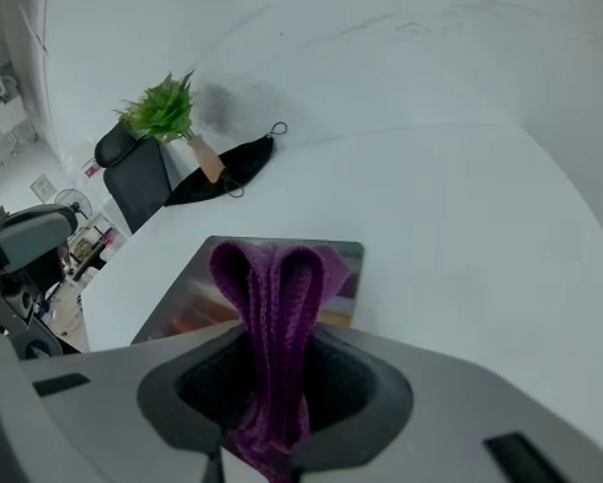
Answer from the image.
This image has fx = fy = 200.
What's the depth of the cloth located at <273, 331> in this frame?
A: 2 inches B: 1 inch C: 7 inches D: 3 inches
D: 3 inches
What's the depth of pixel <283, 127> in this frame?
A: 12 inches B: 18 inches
B: 18 inches
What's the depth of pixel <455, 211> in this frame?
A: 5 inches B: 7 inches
B: 7 inches
